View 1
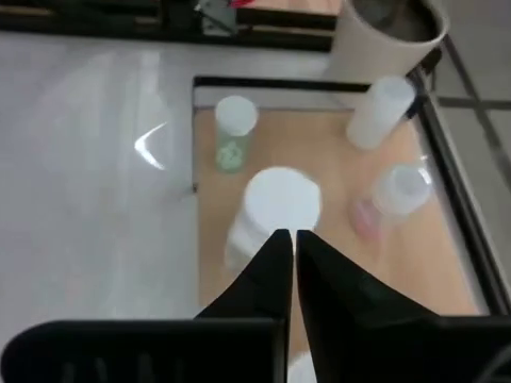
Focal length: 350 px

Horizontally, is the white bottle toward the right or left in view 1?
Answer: right
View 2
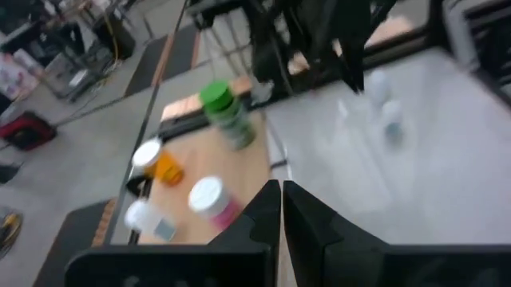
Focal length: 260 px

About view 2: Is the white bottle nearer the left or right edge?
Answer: left
